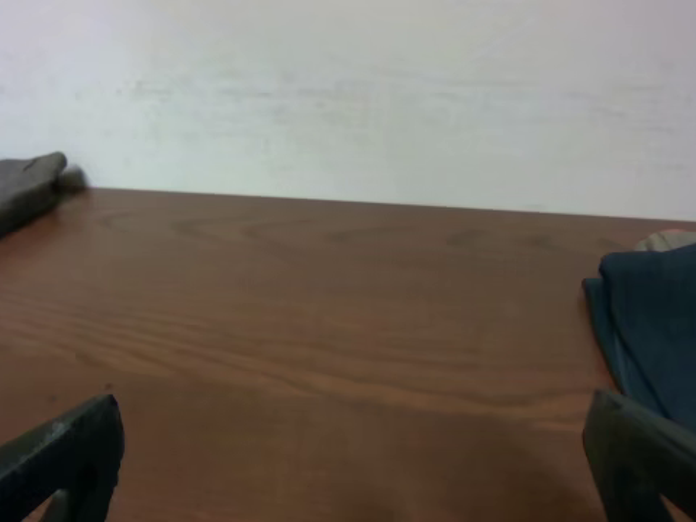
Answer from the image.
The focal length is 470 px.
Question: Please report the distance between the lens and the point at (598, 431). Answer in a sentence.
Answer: In this image, the depth of the point at (598, 431) is roughly 88 millimetres.

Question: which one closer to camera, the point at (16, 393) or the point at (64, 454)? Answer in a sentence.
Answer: Looking at the point at (16, 393) and the point at (64, 454), what sits nearer the lens is the point at (64, 454).

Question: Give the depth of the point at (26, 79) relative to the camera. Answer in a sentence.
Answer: The camera is separated from the point at (26, 79) by 631 millimetres.

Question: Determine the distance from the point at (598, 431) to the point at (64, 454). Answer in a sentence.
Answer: Taking depth into account, the point at (598, 431) and the point at (64, 454) are 96 millimetres apart.

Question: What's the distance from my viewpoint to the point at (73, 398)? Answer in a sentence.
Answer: Seen from the camera, the point at (73, 398) lies at a depth of 335 millimetres.

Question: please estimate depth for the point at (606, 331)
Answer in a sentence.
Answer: From the viewpoint of this photo, the point at (606, 331) is 373 millimetres away.

